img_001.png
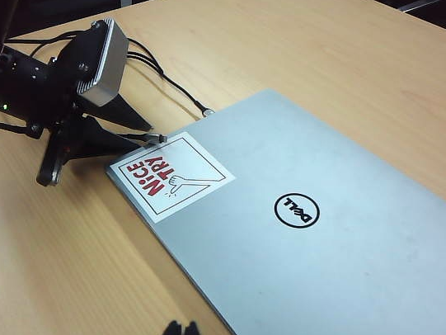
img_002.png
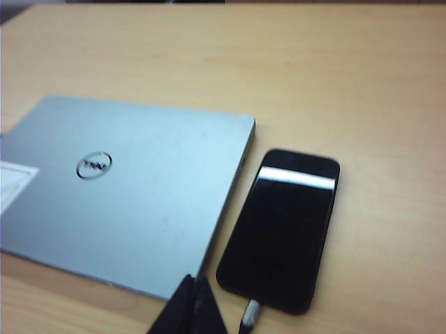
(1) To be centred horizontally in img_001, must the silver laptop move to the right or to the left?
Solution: left
